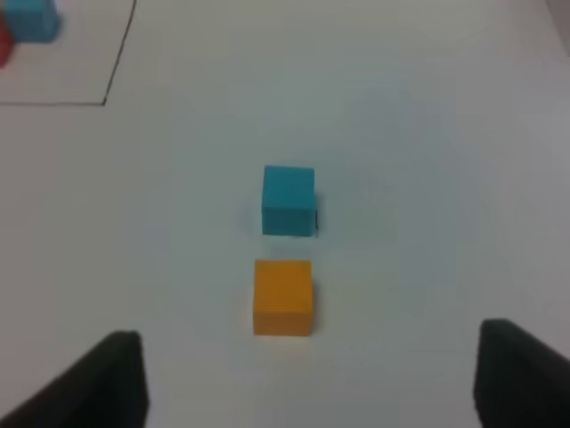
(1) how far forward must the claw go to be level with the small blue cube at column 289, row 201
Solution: 290 millimetres
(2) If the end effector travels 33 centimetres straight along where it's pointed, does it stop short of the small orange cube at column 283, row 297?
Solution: no
